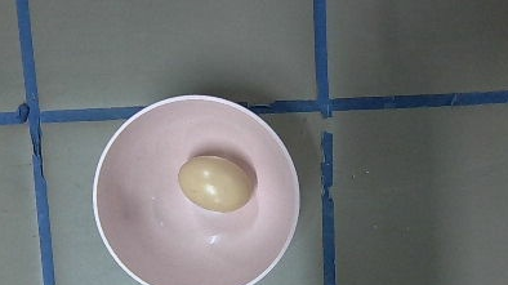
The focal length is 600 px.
(1) The egg seen at (215, 183): how long? No need to be exact.
Solution: Around 58 millimetres
(2) Depth reading at the egg seen at (215, 183)? No need to be exact.
Solution: Around 459 millimetres
(3) Teleop here, how wide is the egg seen at (215, 183) so I can set the jaws? No need to be exact.
Solution: Around 41 millimetres
